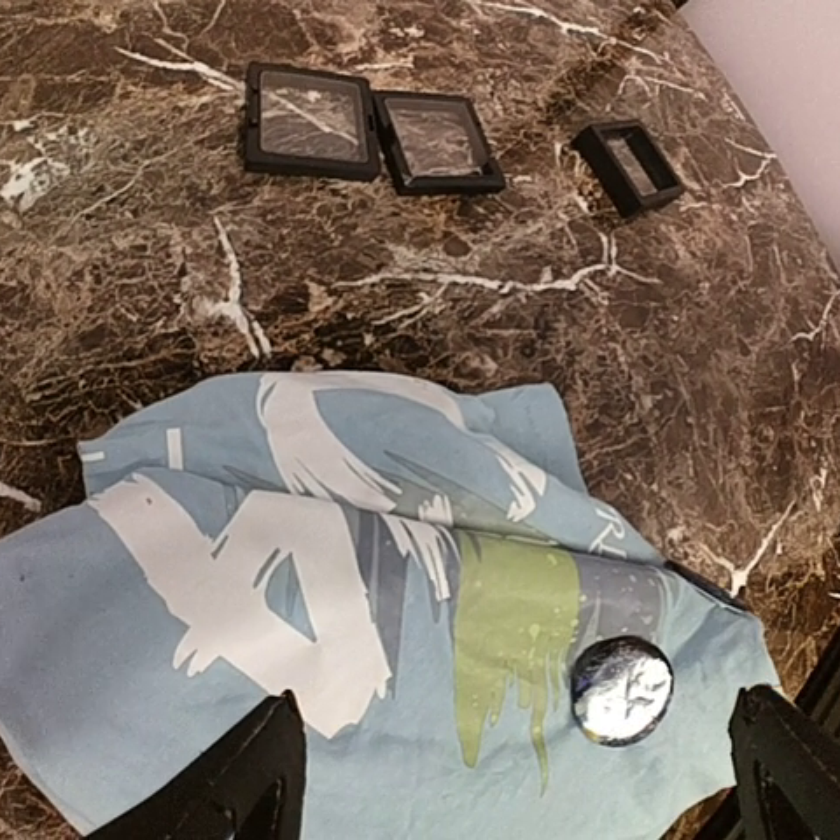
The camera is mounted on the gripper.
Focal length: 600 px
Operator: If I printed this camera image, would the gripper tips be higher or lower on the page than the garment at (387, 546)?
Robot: lower
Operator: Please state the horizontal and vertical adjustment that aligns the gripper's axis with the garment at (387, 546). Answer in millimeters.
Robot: left by 35 and down by 23
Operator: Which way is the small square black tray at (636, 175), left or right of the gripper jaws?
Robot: right
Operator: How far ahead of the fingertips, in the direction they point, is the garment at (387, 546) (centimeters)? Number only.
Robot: 8.7
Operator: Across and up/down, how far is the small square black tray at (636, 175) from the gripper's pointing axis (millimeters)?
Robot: right by 104 and up by 82
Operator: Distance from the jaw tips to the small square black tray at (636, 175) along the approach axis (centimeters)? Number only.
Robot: 39.5
